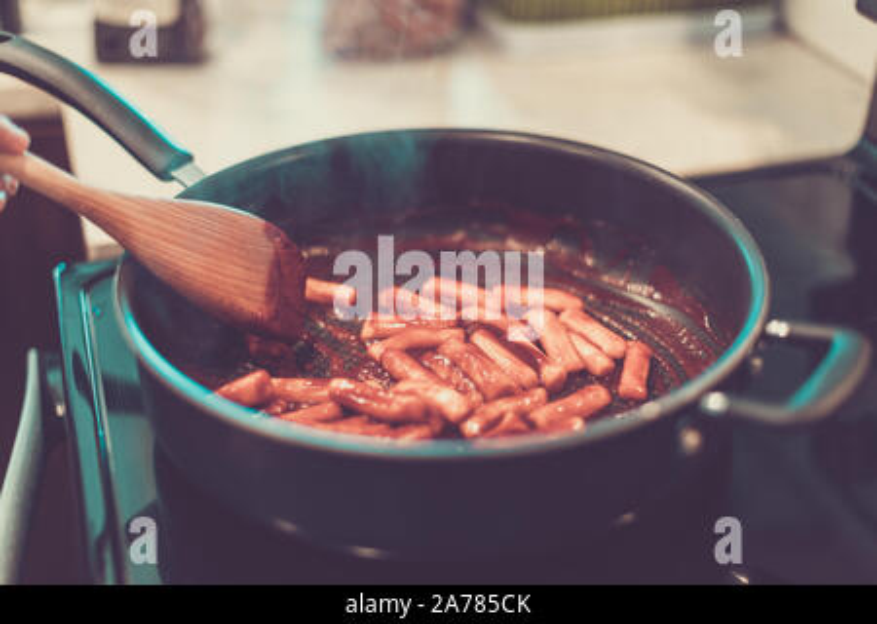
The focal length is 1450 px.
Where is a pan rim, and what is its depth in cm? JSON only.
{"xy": [494, 445], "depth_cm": 58.8}
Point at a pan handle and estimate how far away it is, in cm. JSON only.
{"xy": [813, 389], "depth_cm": 60.1}
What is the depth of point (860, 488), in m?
0.716
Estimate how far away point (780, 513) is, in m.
0.704
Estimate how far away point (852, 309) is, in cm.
83.1
